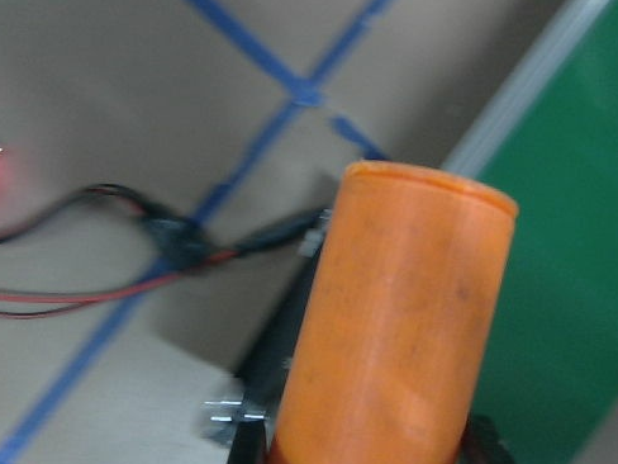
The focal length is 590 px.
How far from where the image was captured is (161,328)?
0.307 meters

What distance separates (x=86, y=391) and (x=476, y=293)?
0.234 metres

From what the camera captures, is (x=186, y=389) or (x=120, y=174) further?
(x=186, y=389)

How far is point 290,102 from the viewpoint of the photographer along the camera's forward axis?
0.312m

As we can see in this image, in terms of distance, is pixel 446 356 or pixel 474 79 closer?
pixel 446 356

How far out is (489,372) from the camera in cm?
28.2

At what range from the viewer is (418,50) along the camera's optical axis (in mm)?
328

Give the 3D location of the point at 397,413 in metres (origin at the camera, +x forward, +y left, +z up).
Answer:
(0.132, -0.020, -0.041)

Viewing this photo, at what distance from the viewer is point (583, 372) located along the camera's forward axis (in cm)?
29.8

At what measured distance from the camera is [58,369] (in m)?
0.295

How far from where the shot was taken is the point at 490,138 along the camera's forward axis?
0.265m

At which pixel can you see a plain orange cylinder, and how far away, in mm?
(395, 315), 134 mm

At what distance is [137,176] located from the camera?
0.966 ft

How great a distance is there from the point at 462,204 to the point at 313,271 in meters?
0.148

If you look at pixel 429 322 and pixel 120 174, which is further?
pixel 120 174

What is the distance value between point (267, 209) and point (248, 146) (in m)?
0.035

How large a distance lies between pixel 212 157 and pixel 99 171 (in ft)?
0.182

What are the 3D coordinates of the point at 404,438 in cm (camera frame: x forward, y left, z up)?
(13.2, -2.2, -4.7)
